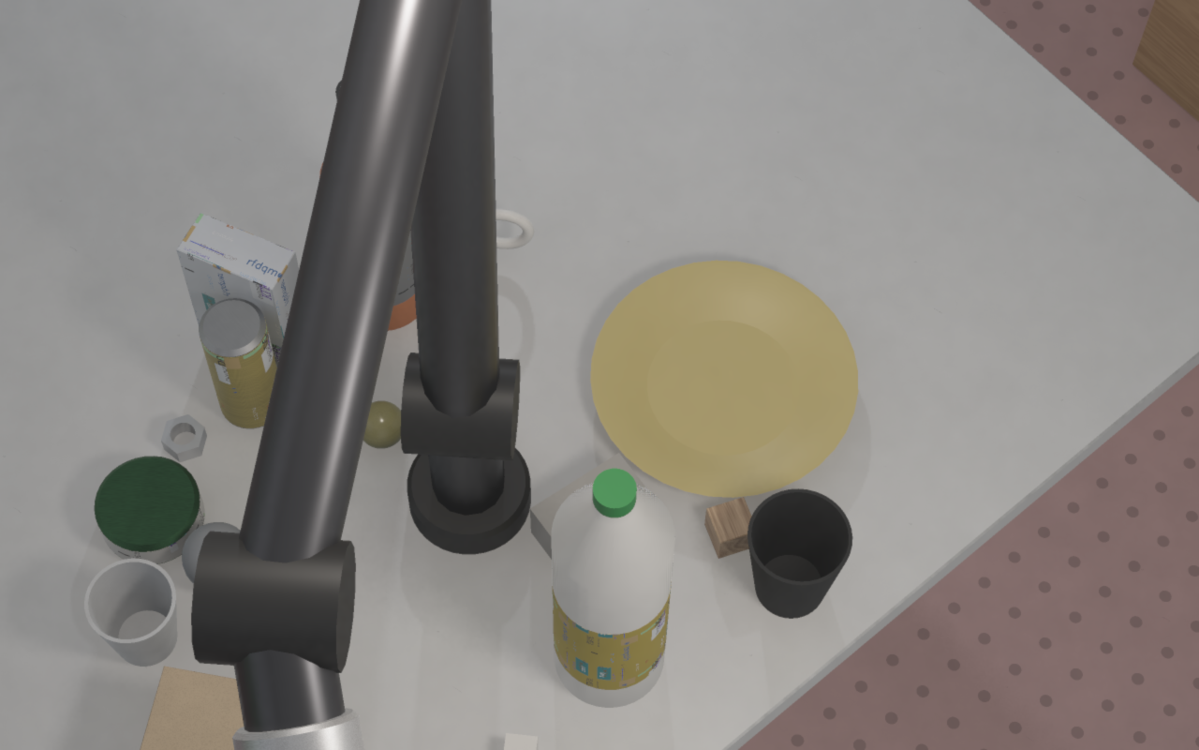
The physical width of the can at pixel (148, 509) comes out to 0.08m.
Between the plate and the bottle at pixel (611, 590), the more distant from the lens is the plate.
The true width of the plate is 0.22m.
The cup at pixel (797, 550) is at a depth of 1.90m.
